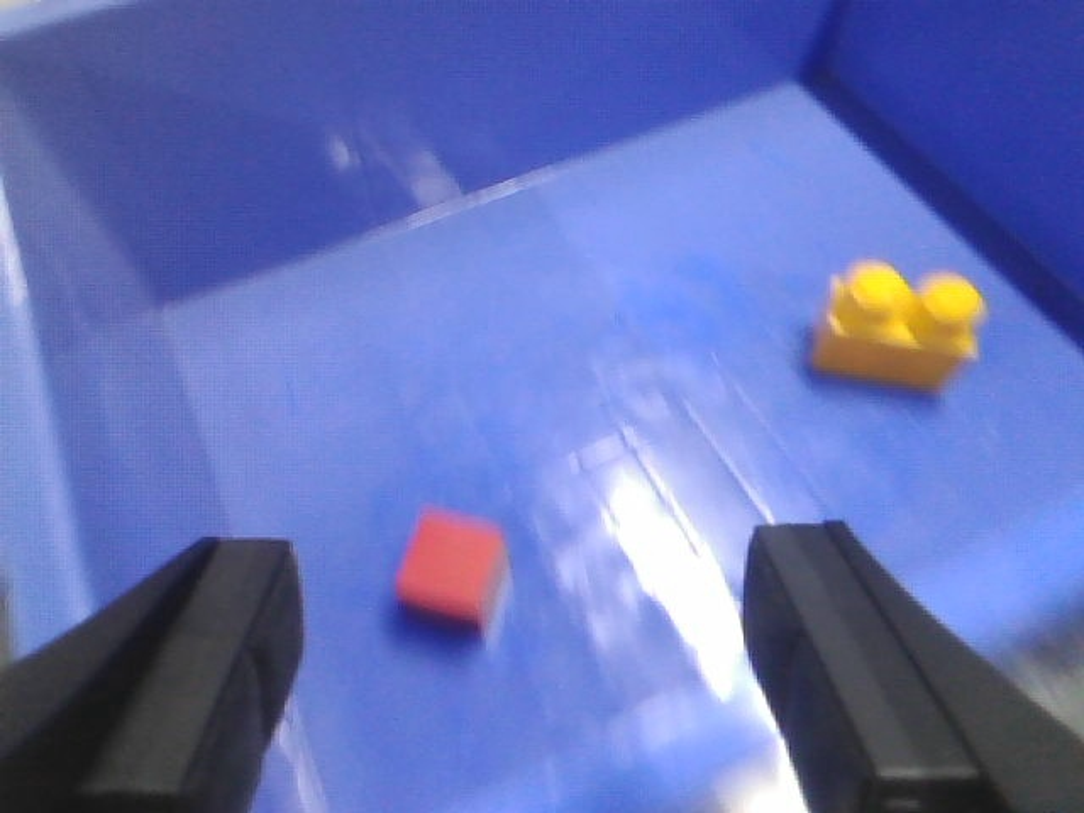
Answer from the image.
In reality, the small plain red cube is 3.9 centimeters wide.
Seen from the camera, the bright yellow studded toy brick lies at a depth of 37.1 centimeters.
The direct distance between the small plain red cube and the bright yellow studded toy brick works out to 22.0 centimeters.
